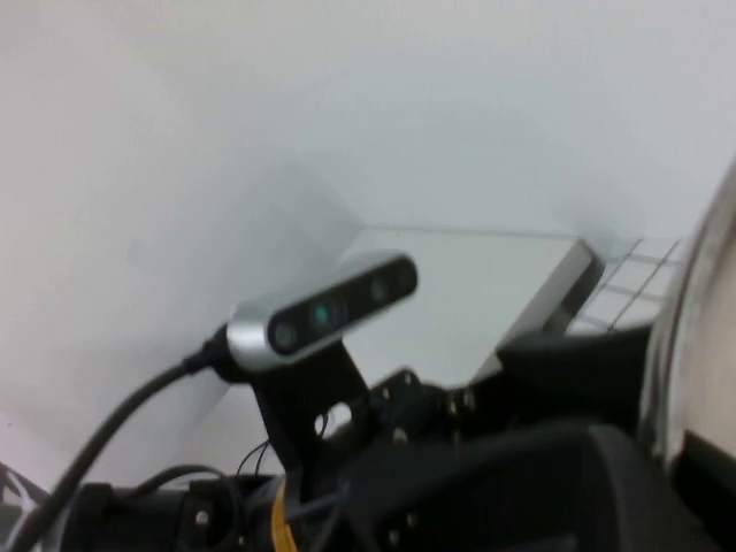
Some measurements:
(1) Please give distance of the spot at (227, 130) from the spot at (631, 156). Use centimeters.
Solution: 70.8 centimeters
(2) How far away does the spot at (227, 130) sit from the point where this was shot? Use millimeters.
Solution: 1128 millimeters
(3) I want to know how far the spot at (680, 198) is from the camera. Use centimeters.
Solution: 60.8 centimeters
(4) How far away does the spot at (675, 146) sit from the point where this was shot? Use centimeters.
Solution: 55.6 centimeters
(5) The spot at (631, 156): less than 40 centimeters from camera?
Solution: Nope
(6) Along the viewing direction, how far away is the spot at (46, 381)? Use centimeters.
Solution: 115.5 centimeters
